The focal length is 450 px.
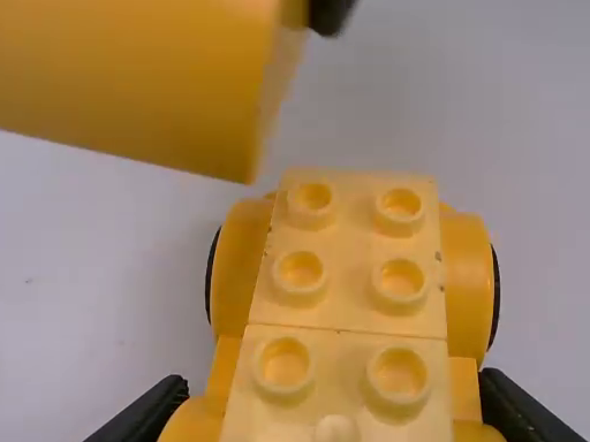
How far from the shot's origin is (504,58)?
0.18 meters

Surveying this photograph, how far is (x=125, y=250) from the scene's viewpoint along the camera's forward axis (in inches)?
5.32

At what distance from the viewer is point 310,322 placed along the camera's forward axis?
0.07m

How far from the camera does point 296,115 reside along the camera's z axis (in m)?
0.17

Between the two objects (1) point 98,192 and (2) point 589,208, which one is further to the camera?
(1) point 98,192

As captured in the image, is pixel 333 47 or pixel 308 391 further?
pixel 333 47

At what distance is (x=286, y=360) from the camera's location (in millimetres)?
68

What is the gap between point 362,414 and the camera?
6.2 cm

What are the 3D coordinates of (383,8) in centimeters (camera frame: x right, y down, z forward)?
(4.2, -10.1, 21.4)

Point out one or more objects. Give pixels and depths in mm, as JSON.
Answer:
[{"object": "yellow block", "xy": [121, 63], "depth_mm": 47}]

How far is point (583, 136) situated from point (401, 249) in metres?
0.11

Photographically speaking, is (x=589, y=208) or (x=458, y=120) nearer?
(x=589, y=208)

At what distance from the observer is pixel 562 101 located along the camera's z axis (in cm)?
16.1

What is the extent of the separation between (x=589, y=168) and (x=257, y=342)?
0.13 metres

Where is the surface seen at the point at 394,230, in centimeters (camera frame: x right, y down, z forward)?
(1.8, 0.2, 8.1)

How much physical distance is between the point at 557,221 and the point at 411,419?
9.5 cm

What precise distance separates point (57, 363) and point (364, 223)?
8.6cm

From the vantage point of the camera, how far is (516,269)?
11.9 centimetres
